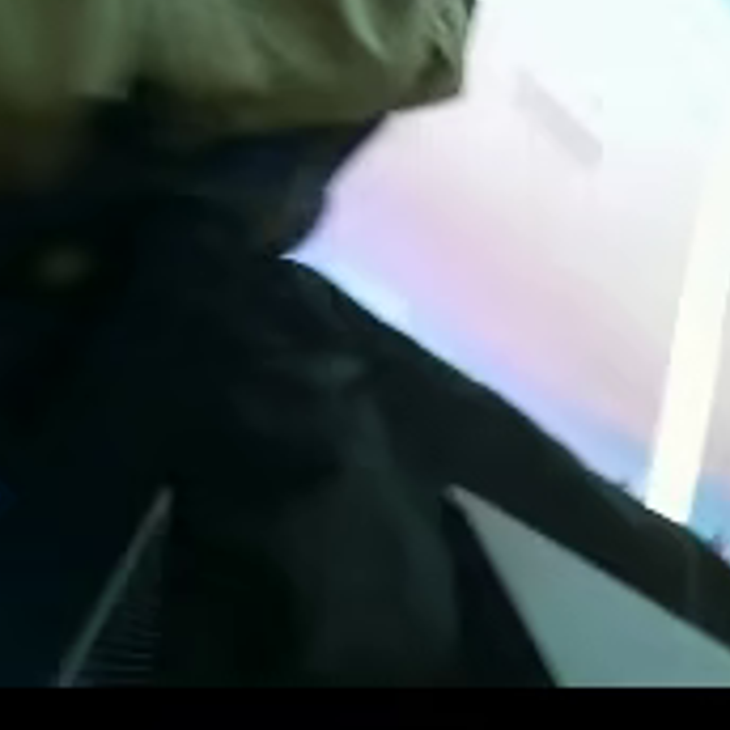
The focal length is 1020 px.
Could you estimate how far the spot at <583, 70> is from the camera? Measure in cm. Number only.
62
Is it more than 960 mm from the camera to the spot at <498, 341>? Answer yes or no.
No.
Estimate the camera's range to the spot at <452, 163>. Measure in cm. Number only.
54
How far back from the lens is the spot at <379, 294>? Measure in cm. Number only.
49
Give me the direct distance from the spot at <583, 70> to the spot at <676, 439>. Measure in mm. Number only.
228
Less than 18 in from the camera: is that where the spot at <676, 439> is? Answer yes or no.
No.
